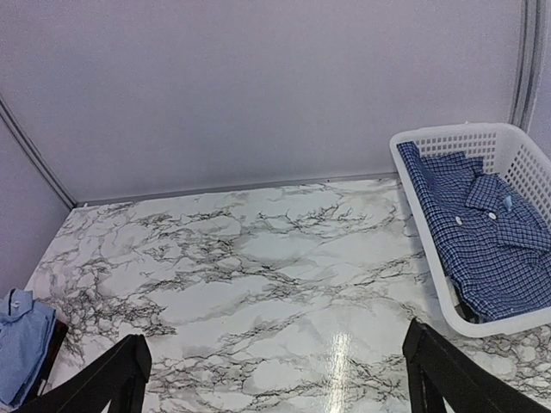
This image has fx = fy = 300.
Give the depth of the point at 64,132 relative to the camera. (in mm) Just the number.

627

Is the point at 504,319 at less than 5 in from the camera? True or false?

false

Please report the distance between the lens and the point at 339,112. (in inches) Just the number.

19.3

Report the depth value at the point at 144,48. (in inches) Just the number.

17.8

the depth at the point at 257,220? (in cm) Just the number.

54.8

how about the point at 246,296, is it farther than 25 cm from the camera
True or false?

true

